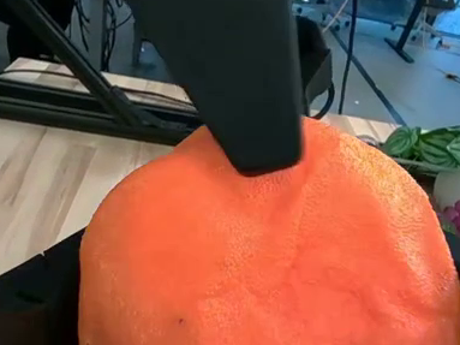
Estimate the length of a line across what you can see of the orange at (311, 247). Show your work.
Actual size ~ 6.4 cm
Edges: (82, 247), (447, 247)
Size in the image = 447 - 82 = 365 px
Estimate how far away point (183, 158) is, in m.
0.070
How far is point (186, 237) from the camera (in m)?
0.063
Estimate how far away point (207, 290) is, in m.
0.060
